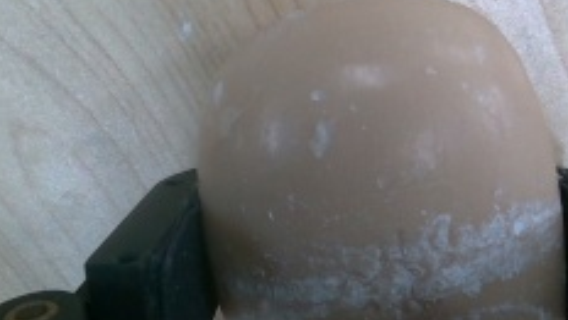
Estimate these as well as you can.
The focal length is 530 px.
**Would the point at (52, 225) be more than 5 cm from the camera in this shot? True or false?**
True

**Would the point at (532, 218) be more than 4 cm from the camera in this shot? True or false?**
True

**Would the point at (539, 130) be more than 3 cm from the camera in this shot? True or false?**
True

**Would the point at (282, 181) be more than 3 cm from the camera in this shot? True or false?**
True

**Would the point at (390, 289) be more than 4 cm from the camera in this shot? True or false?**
True

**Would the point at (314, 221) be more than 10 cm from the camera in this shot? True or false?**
False

